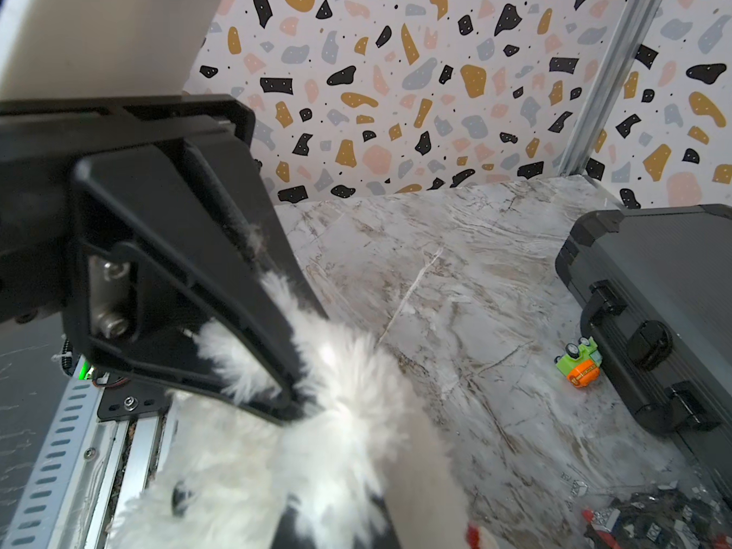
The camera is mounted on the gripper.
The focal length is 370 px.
1. What's the distance between the surface at (454,331) and the surface at (186,209), in inches? Number only.
16.7
2. What is the depth separation between the surface at (533,435) and the surface at (454,331), the farther of the two, in inches? Number only.
3.2
3. How far back from the lens is the surface at (186,209), in inches? Number only.
3.3
4. Depth ordering question: the surface at (504,88) in front of the surface at (217,238) relative to the camera? True or false?
False.
5. Is the surface at (395,10) more in the foreground than the surface at (674,334)? True or false?
False.
